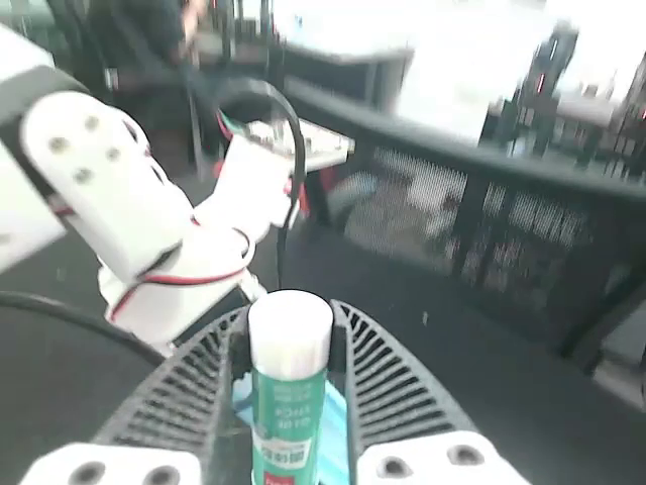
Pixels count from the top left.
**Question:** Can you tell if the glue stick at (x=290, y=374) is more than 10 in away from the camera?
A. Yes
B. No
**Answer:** B.

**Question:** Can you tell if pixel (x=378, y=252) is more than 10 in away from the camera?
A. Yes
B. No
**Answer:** A.

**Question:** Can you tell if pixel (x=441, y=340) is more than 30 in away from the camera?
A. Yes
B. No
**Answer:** B.

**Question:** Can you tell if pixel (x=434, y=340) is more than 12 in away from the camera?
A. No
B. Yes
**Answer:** B.

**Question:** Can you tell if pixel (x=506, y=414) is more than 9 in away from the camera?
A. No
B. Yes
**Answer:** B.

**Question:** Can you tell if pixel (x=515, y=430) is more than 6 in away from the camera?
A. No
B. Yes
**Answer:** B.

